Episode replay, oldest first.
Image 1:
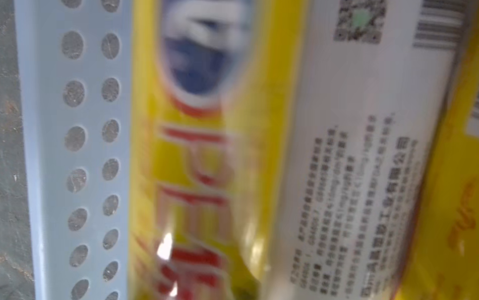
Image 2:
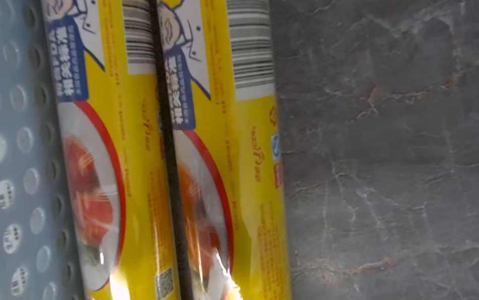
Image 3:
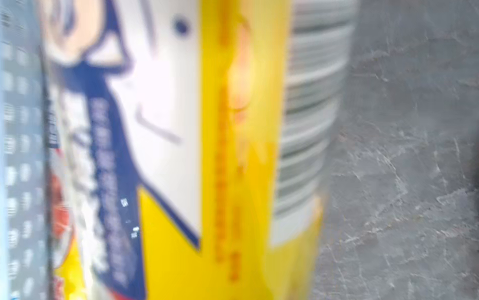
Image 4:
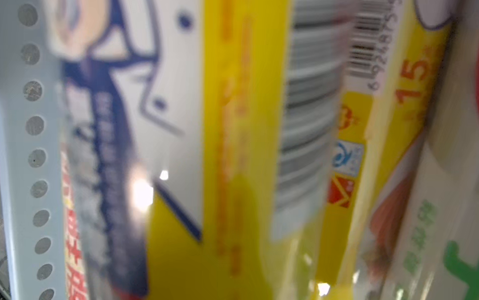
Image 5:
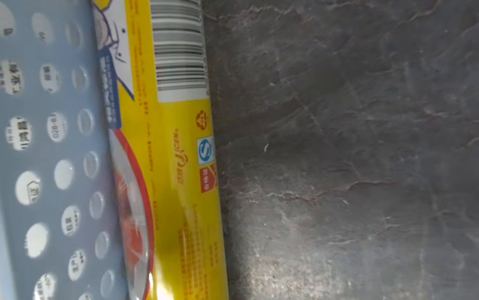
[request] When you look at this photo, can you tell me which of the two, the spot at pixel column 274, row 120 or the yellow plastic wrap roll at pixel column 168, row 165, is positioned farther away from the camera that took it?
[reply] the spot at pixel column 274, row 120
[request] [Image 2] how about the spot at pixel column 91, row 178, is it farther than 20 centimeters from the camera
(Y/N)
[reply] N
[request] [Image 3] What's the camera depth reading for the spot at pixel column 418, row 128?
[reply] 26 centimeters
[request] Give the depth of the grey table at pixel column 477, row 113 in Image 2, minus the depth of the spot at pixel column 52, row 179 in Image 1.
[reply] 5 centimeters
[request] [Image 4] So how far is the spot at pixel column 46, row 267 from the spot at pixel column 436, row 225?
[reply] 17 centimeters
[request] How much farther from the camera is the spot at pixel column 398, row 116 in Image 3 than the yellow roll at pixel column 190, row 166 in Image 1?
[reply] 18 centimeters
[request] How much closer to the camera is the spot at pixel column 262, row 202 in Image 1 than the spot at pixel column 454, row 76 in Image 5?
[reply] 4 centimeters
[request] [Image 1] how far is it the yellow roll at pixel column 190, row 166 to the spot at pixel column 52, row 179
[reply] 6 centimeters
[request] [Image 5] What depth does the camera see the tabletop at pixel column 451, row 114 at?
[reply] 13 centimeters
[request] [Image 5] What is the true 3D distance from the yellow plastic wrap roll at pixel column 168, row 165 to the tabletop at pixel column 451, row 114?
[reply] 10 centimeters
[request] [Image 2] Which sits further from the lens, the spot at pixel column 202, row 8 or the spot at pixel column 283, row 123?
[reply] the spot at pixel column 283, row 123
